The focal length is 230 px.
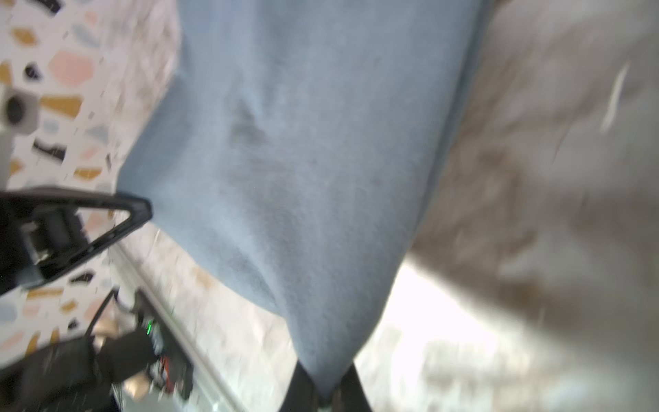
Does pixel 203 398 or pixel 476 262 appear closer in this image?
pixel 476 262

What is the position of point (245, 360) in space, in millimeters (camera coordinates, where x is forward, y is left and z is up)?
(233, 80, -148)

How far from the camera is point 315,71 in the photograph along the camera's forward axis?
0.384 ft

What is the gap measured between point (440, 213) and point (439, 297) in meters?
0.040

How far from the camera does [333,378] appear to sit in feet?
0.219

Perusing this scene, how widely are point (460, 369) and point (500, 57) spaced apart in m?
0.133

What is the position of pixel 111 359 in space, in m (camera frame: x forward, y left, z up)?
(0.314, 0.291, -0.199)

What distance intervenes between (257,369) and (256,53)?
0.822ft

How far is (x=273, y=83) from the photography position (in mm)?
136

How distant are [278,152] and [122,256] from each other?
0.531 m

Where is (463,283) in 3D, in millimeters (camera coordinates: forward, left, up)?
(109, -65, -35)

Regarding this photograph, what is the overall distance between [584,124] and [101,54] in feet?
2.234

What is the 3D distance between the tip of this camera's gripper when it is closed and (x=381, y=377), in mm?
76

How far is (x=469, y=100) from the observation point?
0.098 meters

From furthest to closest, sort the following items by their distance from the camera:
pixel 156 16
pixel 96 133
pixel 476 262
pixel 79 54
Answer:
1. pixel 96 133
2. pixel 79 54
3. pixel 156 16
4. pixel 476 262

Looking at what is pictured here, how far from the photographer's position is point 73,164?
459 mm

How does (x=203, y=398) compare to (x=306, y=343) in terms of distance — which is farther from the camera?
(x=203, y=398)

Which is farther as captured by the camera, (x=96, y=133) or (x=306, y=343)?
(x=96, y=133)

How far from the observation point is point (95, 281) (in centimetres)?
54.1

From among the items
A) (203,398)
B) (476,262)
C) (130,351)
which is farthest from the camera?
(130,351)

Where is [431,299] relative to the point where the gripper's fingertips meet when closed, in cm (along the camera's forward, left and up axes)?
(2.4, -5.6, 0.4)

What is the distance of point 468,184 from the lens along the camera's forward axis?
4.05 inches

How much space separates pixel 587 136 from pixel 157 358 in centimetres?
50.7

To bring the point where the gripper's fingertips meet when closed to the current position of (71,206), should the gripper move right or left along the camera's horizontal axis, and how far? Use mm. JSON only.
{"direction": "left", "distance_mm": 188}

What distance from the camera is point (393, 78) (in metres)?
0.102

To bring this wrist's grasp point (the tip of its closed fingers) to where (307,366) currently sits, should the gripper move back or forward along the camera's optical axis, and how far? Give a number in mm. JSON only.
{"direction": "back", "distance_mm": 23}

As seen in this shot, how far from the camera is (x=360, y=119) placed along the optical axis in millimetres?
108
